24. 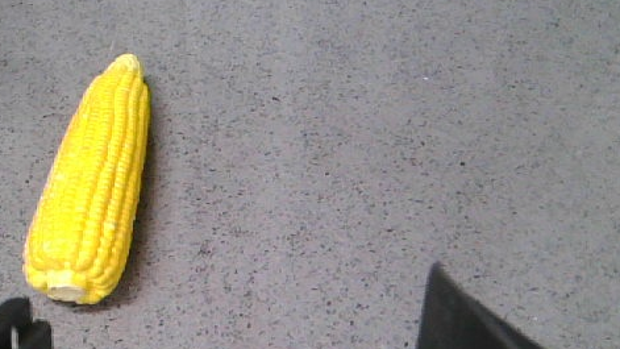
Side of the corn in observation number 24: left.
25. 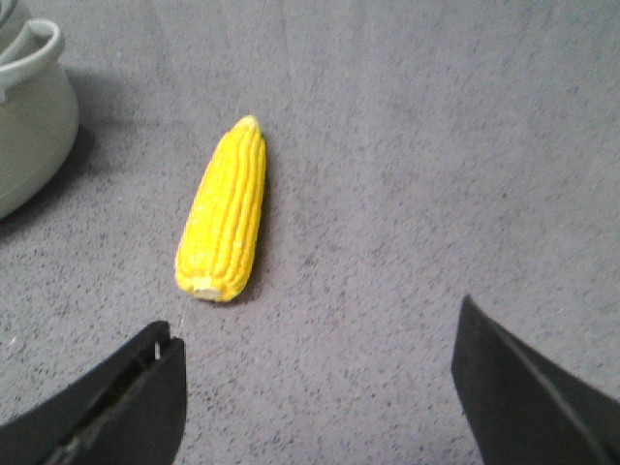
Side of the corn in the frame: left.
